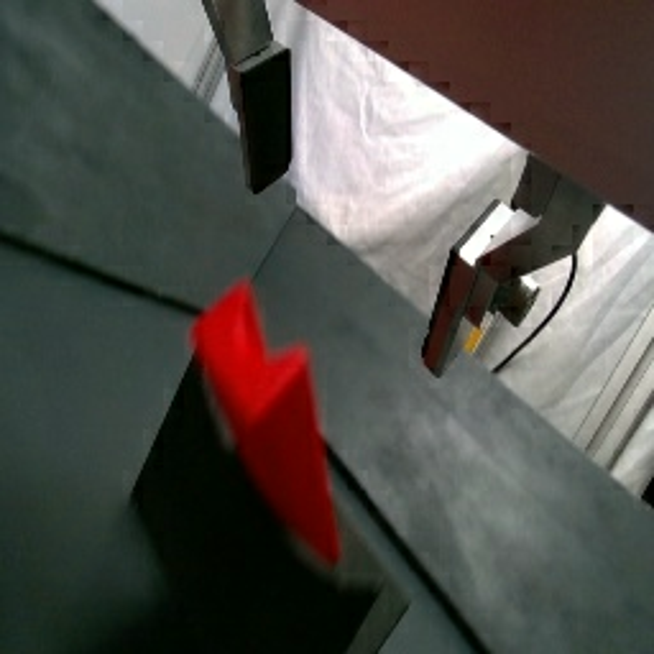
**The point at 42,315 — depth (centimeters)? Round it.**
27

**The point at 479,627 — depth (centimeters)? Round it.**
32

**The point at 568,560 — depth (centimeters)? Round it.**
35

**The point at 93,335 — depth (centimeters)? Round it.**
30

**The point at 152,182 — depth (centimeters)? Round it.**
42

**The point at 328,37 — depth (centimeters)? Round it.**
78

